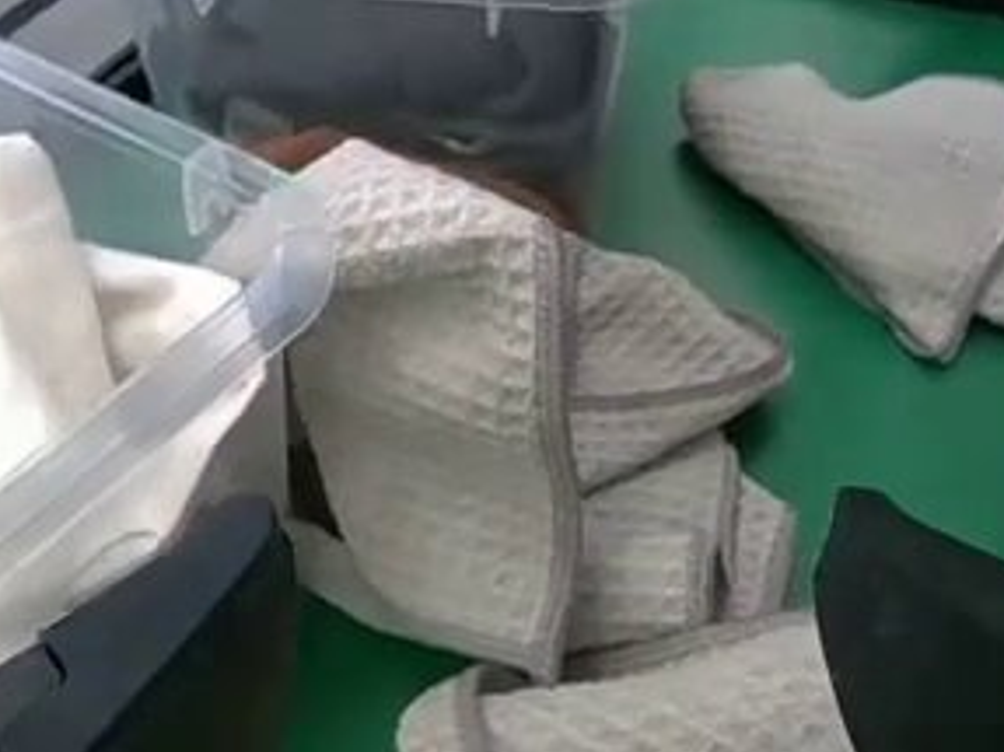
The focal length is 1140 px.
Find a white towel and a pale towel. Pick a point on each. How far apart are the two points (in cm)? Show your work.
White towel: pixel (939, 187), depth ~ 43.3 cm
Pale towel: pixel (526, 379), depth ~ 24.2 cm
Offset across the image ~ 18.5 cm
Depth offset = 43.3 - 24.2 = 19.1 cm
Total distance = sqrt(offset across the image**2 + depth offset**2) = sqrt(18.5**2 + 19.1**2) = 26.6 cm
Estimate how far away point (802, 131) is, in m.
0.470
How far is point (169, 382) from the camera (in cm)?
20.9
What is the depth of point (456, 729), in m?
0.255
